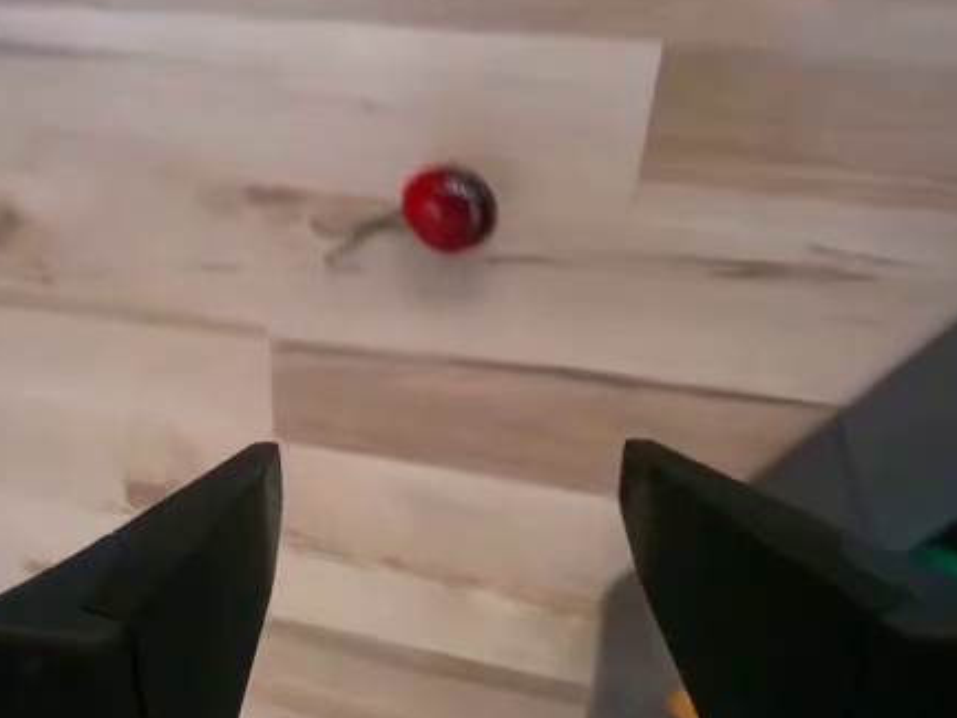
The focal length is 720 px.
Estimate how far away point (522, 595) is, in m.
0.254
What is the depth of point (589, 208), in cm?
18.8
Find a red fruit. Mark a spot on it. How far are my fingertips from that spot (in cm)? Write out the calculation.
Where the fingertips would meet: at (461, 471), depth ≈ 10.9 cm
Red fruit: at (449, 202), depth ≈ 17.7 cm
Forward = object depth - fingertip depth = 17.7 - 10.9 = 6.8 cm
Right of the fingertips ≈ 0.4 cm
Down from the fingertips ≈ -5.5 cm
Total distance = √(forward² + right² + down²) = √(6.8² + 0.4² + (-5.5)²) = 8.8 cm
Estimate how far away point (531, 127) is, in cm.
18.2
